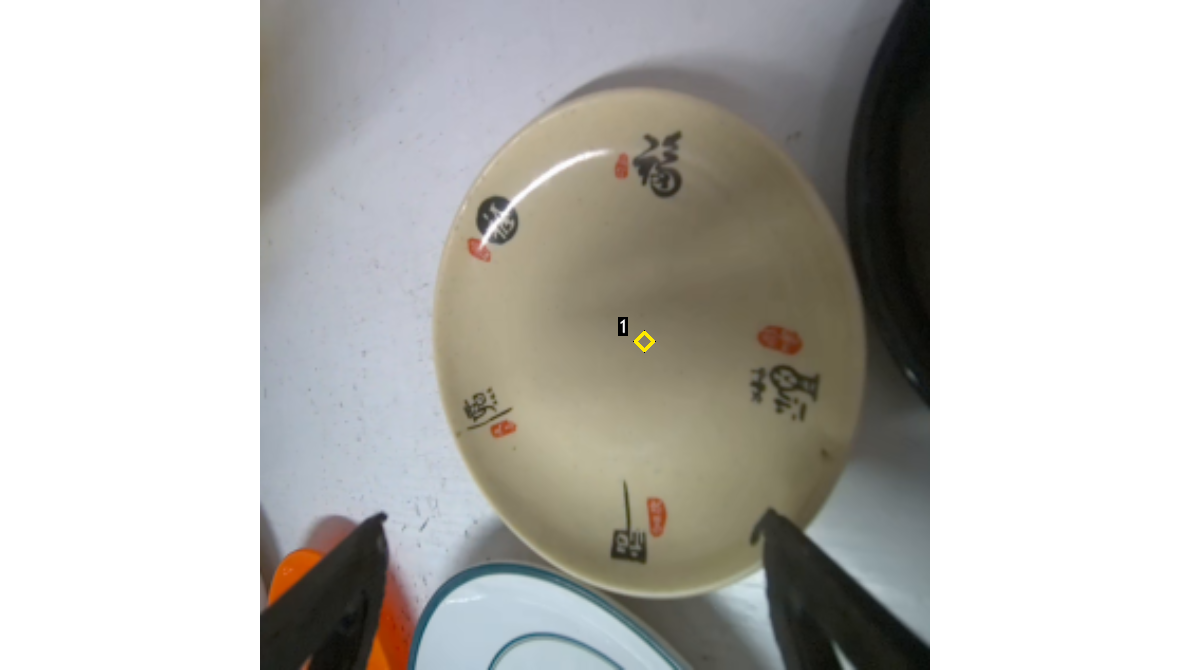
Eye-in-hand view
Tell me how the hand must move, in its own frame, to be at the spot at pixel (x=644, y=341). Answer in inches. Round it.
Right 1 inch, up 1 inch, forward 2 inches.
